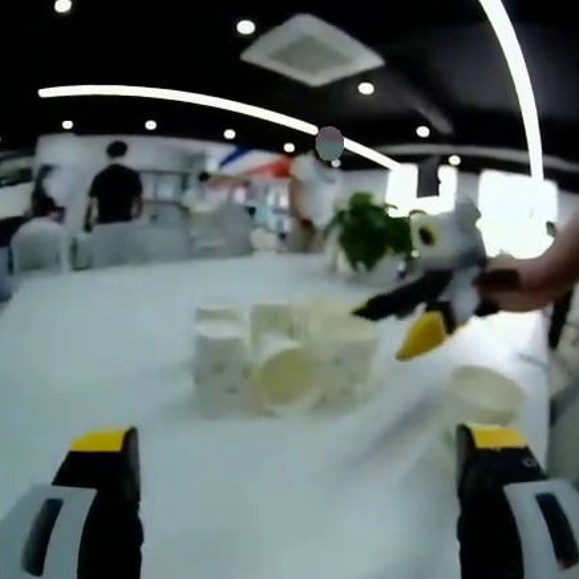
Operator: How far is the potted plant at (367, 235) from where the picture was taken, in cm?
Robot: 84.6 centimetres
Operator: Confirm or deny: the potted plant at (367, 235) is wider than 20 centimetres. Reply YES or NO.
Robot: YES
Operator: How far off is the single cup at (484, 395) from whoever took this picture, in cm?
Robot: 19.6 centimetres
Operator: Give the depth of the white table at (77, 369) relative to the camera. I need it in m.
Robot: 0.293 metres
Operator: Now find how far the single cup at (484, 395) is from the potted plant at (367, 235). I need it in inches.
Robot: 28.4 inches
